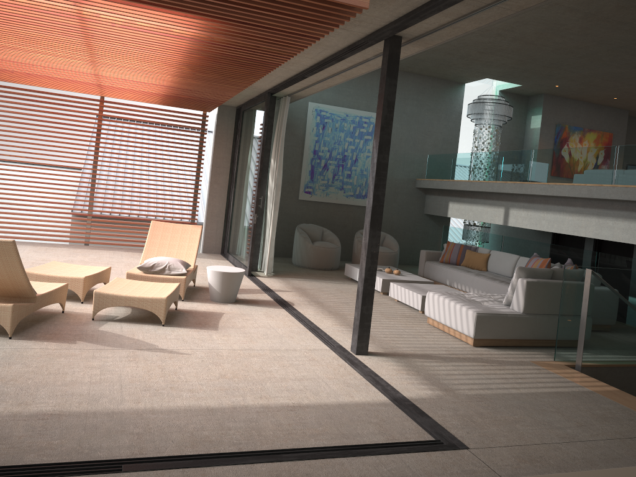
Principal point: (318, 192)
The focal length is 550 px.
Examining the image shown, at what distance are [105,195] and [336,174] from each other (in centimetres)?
605

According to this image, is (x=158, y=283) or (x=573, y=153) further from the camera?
(x=573, y=153)

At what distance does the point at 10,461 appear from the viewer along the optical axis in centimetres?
268

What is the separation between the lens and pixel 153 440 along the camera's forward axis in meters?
3.05

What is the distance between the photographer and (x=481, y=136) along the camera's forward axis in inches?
491

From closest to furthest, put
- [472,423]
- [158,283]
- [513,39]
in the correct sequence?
[472,423], [158,283], [513,39]

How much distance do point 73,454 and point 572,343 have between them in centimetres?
478

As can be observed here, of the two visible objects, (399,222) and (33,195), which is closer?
(33,195)

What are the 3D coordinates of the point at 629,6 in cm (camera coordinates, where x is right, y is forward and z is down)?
(409, 720, -244)

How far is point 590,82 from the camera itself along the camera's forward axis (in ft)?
37.5

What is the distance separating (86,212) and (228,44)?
8937 mm

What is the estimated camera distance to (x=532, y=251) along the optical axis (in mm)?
9868

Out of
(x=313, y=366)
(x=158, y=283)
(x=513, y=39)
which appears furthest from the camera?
(x=513, y=39)

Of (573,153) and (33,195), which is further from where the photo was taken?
(33,195)

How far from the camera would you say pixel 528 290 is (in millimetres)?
5921

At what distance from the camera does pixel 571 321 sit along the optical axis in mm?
5609

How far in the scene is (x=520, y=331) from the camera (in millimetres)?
5890

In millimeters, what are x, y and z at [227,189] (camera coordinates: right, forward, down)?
(-1821, 10983, -66)

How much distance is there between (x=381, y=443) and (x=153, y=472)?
1.32m

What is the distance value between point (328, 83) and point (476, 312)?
365 cm

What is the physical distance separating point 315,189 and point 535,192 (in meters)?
4.49

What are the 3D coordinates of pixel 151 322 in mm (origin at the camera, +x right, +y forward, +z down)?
(-1645, 5436, 1290)

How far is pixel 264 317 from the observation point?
614 centimetres
